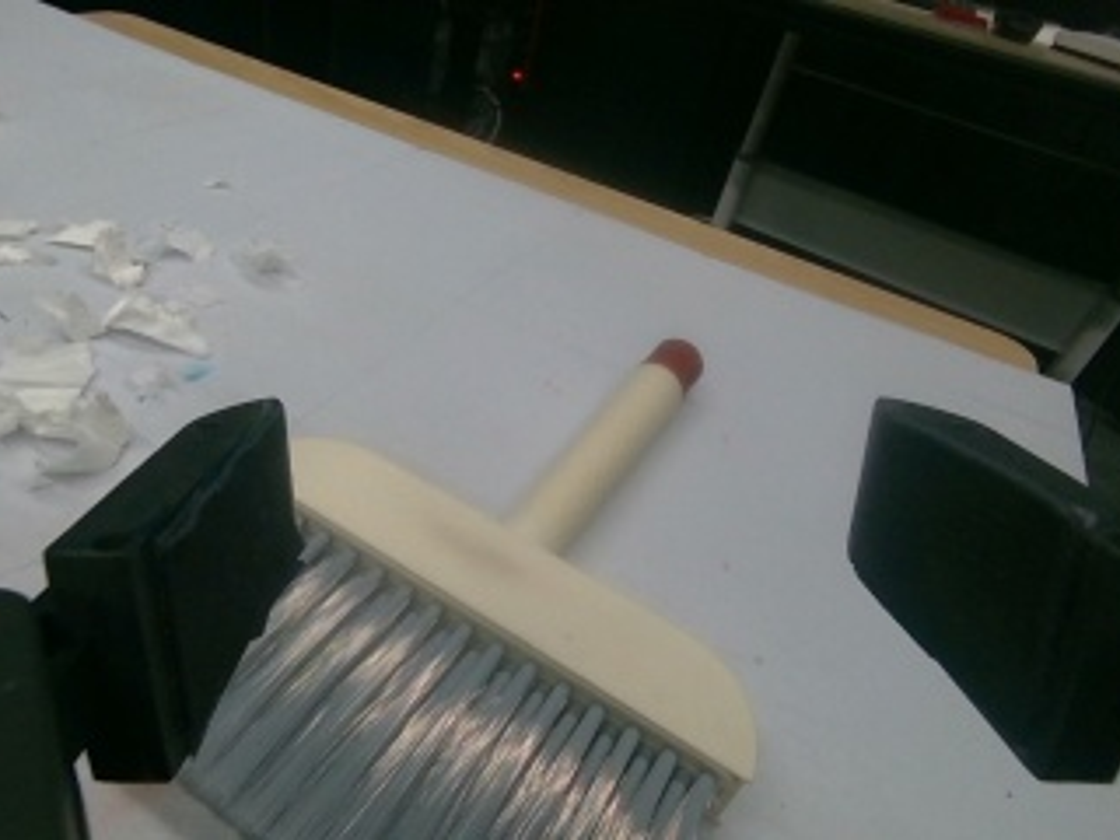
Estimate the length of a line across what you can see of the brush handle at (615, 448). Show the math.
Physical size ≈ 2.0 cm
Edge pixels: (589, 427), (632, 463)
Size in the image = √((632 − 589)² + (463 − 427)²) = 56 px
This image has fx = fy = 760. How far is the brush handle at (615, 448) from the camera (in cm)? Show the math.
Distance from the camera = focal length × physical size ÷ size in the image = 760 × 2.0 ÷ 56 = 27.1 cm
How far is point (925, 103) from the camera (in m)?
1.399
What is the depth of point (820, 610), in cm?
24.5
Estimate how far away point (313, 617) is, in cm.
20.6
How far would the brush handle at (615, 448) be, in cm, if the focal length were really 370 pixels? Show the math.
Distance from the camera = focal length × physical size ÷ size in the image = 370 × 2.0 ÷ 56 = 13.2 cm
